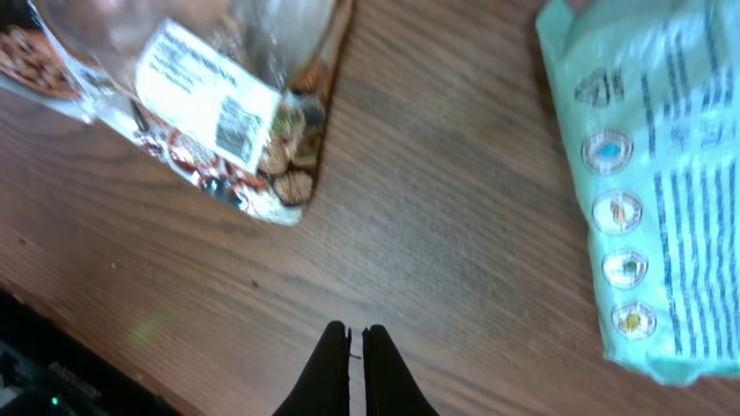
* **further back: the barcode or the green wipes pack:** barcode
